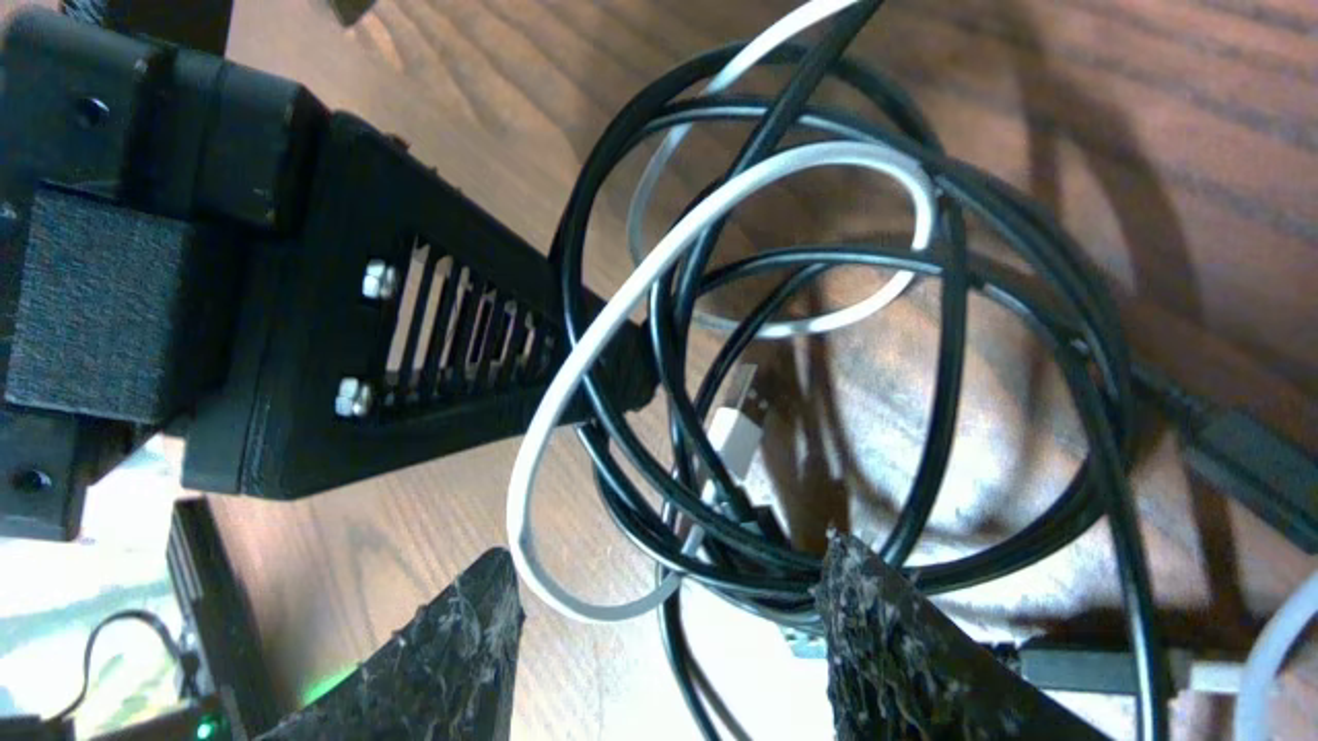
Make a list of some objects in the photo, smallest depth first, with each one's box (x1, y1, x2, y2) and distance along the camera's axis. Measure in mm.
- black cable: [552, 2, 1168, 739], 138 mm
- black cable: [657, 568, 719, 741], 188 mm

